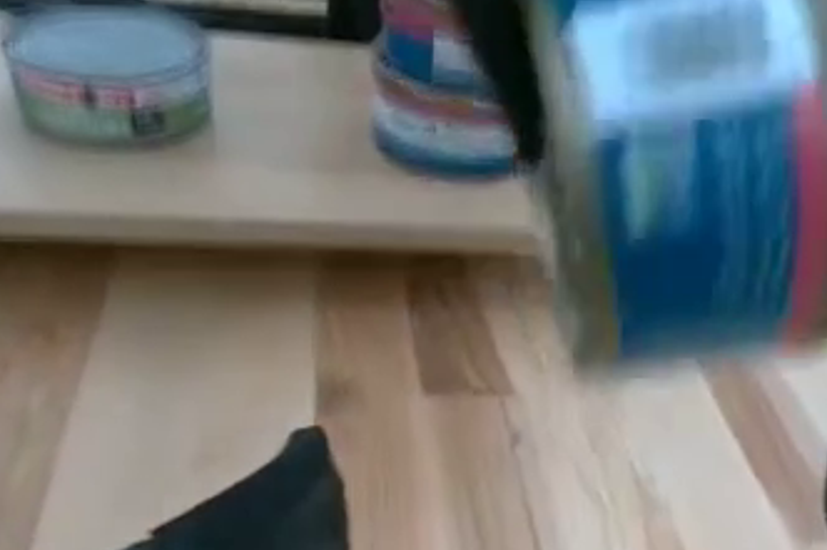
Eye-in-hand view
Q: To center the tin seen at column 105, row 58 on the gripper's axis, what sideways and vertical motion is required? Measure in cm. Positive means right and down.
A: -19.3, -4.6
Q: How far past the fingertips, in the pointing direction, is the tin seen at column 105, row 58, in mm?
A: 272
